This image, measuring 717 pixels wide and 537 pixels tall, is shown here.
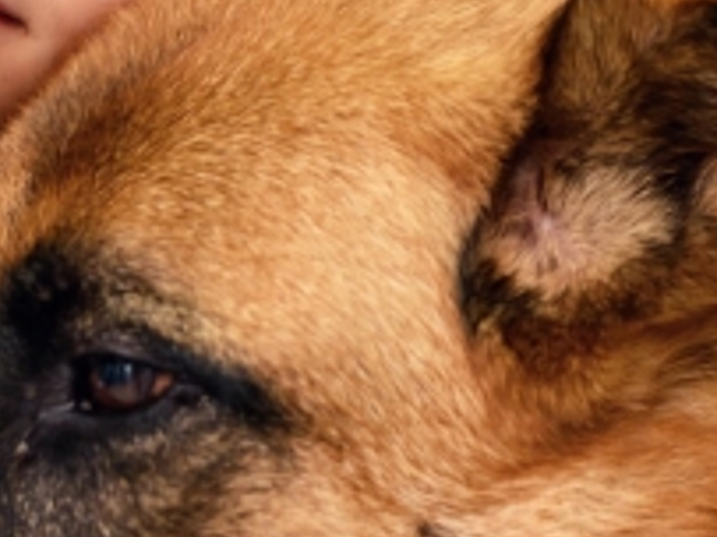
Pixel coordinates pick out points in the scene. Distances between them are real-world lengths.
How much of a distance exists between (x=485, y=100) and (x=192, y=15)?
266 millimetres

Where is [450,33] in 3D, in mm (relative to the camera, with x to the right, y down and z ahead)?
(64, -163, 2079)

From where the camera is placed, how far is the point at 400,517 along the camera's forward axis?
6.54 feet

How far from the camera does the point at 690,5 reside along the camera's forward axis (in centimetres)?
187

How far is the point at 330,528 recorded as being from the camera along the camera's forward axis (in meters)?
1.98

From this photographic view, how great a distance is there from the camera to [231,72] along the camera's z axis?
6.78ft

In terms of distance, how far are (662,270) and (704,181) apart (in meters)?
0.07

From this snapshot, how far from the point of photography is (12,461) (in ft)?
6.59

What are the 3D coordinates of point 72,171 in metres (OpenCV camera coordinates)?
(-0.19, -0.07, 2.06)

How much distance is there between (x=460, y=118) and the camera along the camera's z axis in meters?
2.00

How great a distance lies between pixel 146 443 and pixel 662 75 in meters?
0.41

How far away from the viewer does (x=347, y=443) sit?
1.98 meters

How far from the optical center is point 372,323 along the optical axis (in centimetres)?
198

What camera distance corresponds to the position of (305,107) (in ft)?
6.63

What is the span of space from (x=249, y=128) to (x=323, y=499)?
25 cm

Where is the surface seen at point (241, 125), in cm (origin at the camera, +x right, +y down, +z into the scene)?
(-8, -10, 202)
